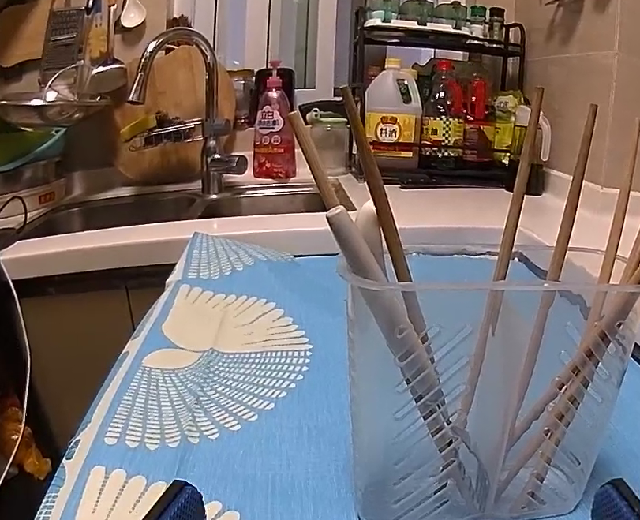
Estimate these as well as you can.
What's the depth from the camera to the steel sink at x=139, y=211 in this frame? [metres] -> 1.089 metres from the camera.
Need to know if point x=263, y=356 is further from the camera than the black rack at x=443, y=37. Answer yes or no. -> no
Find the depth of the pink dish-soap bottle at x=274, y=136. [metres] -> Its depth is about 1.114 metres.
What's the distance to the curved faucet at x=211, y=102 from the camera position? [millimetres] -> Somewhere near 1030 millimetres.
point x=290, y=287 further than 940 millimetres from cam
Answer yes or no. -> no
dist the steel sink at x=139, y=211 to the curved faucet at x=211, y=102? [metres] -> About 0.298 metres apart.
